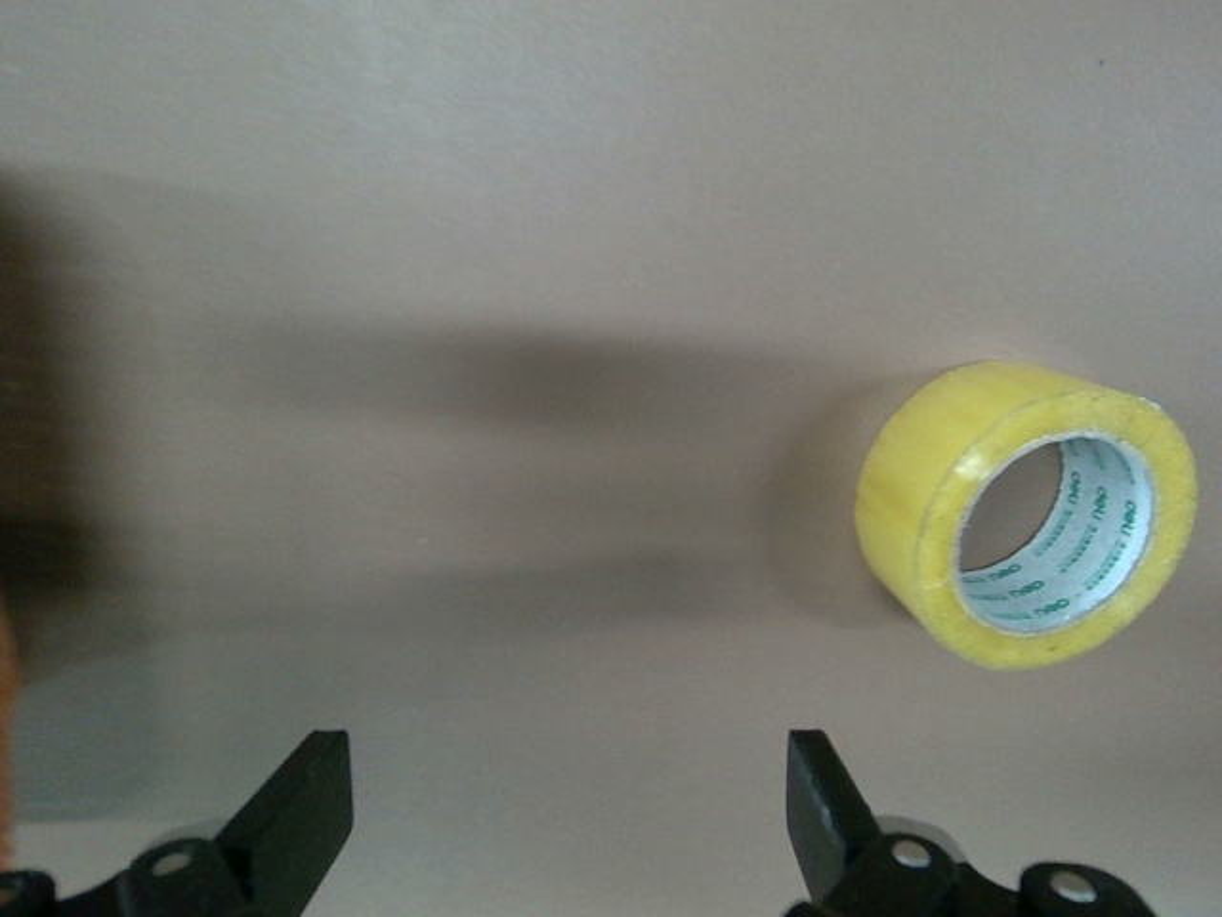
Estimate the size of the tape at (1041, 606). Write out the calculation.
Real size: about 12.2 cm
Edge pixels: (917, 392), (1138, 614)
Apparent size = sqrt((1138 - 917)^2 + (614 - 392)^2) = 313 px
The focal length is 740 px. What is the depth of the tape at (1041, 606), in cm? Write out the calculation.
Distance = focal length * real size / apparent size = 740 * 12.2 / 313 = 28.8 cm
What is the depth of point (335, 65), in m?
0.222
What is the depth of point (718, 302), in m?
0.264
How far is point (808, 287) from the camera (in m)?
0.267
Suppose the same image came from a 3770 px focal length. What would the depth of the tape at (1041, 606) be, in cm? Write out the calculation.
Distance = focal length * real size / apparent size = 3770 * 12.2 / 313 = 146.9 cm
